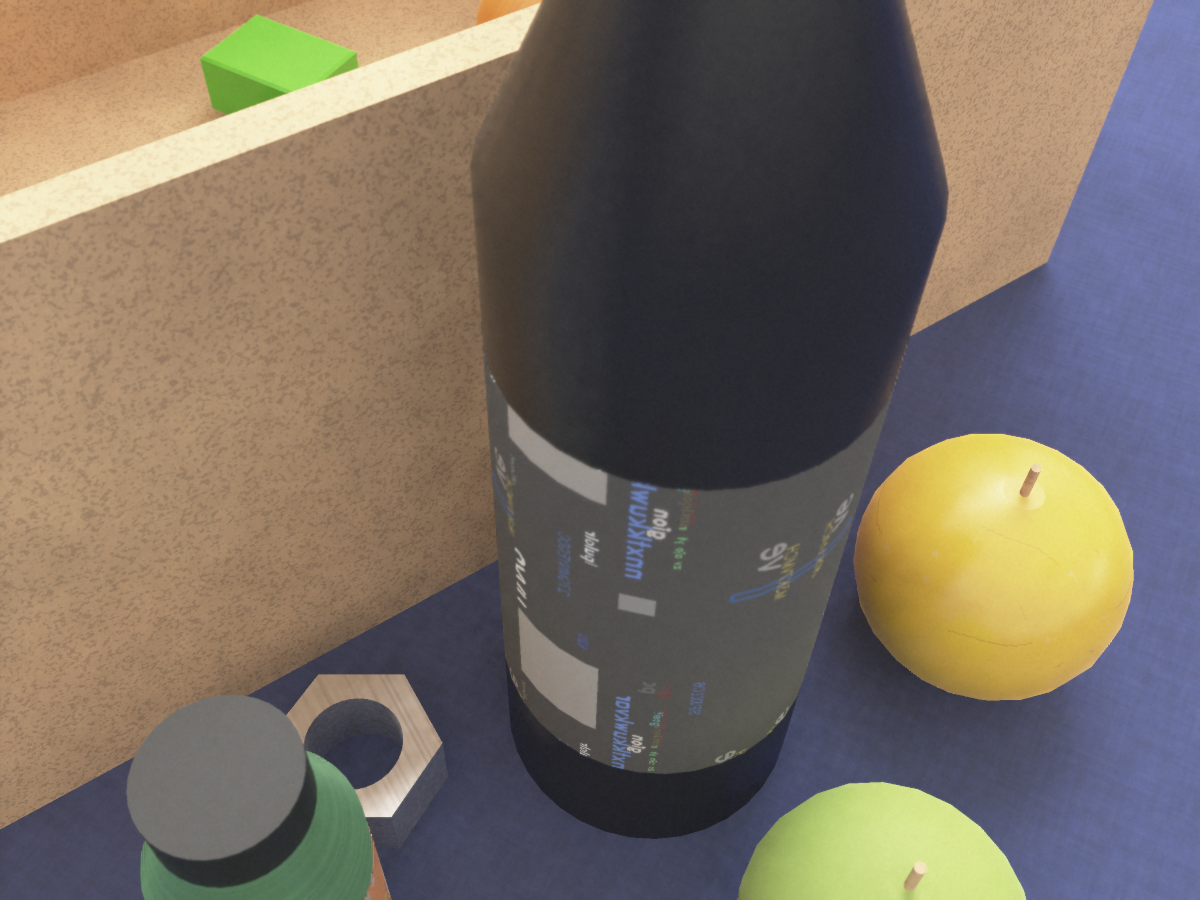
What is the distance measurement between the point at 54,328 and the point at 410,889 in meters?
0.17

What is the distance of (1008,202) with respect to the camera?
0.41 meters

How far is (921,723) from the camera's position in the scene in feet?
1.14

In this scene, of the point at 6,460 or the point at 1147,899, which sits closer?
the point at 6,460

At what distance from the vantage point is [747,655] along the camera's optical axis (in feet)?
0.84

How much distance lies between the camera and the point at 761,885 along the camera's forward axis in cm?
27.4

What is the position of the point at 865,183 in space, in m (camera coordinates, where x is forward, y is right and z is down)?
(0.175, 0.037, -0.037)

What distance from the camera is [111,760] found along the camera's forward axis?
1.085 ft

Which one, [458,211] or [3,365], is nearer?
[3,365]

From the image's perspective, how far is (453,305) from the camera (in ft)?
0.94

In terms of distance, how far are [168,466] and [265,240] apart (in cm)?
5.8

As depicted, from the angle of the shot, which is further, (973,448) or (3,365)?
(973,448)

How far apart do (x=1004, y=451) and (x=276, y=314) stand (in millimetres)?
184

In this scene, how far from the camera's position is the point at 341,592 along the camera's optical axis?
1.116ft

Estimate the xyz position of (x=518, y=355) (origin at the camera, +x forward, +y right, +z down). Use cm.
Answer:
(20.4, -1.3, -1.5)

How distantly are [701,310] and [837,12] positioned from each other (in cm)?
4.3

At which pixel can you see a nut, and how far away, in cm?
[387,717], 32.9 cm

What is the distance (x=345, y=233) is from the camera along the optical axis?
0.25m
